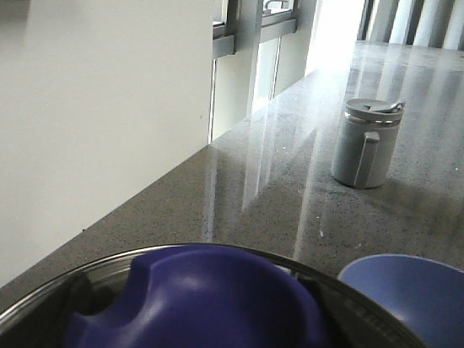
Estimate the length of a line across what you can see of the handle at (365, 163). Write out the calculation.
Physical span ≈ 9.2 cm
Endpoints: (361, 188), (372, 132)
Span in the image = √((372 - 361)² + (188 - 132)²) = 57 px
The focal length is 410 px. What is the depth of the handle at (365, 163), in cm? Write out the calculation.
Depth = focal length · physical span / span in the image = 410 · 9.2 / 57 = 66.2 cm
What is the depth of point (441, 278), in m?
0.376
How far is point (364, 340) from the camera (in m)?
0.081
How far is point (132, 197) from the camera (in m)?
0.599
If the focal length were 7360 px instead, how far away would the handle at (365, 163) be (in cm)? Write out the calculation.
Depth = focal length · physical span / span in the image = 7360 · 9.2 / 57 = 1187.9 cm
